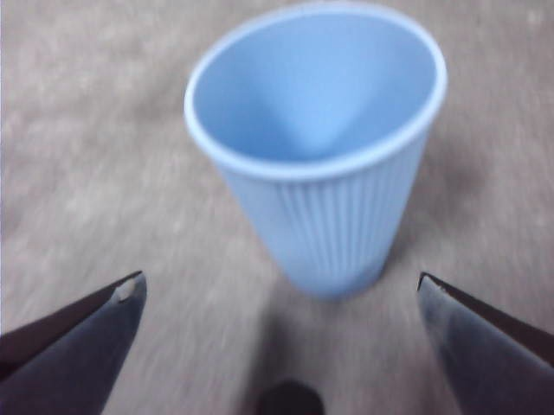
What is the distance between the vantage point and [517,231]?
0.639 ft

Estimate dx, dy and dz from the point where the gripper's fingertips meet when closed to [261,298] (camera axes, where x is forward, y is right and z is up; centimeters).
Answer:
(6.2, -1.1, -2.1)

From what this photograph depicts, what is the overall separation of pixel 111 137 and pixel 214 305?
16.9 centimetres

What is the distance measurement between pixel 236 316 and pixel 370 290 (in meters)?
0.066

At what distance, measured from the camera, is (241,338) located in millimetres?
186

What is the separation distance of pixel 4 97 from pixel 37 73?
0.037 meters

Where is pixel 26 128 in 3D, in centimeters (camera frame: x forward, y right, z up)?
(32.0, -21.1, 6.4)

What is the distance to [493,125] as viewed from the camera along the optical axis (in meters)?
0.239

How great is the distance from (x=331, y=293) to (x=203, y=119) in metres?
0.101

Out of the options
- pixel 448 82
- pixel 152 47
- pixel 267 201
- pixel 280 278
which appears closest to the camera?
pixel 267 201

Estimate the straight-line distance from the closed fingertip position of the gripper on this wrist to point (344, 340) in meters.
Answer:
0.062

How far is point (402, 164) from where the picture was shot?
4.40 inches

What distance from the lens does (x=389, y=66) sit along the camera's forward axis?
14.2 cm

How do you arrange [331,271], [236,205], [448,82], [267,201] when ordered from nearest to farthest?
[267,201] → [331,271] → [236,205] → [448,82]

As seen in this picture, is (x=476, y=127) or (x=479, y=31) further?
(x=479, y=31)

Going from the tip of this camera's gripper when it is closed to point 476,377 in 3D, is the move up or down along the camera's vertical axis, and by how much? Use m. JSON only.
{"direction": "down", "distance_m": 0.019}

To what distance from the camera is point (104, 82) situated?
1.122 feet

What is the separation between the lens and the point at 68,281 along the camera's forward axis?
222mm

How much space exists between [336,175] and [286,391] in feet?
0.364

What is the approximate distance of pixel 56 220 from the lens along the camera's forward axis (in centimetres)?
25.2

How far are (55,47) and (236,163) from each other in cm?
39.7

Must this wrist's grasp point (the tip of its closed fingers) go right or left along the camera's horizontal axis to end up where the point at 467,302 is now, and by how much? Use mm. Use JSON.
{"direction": "right", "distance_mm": 51}

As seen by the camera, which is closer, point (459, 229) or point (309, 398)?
point (309, 398)

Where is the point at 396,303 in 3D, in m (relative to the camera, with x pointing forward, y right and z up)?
(0.183, 0.053, -0.045)

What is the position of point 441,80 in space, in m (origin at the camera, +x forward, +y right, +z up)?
(0.112, 0.045, 0.036)

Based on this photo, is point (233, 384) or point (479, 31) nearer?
point (233, 384)

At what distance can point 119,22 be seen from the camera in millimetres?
409
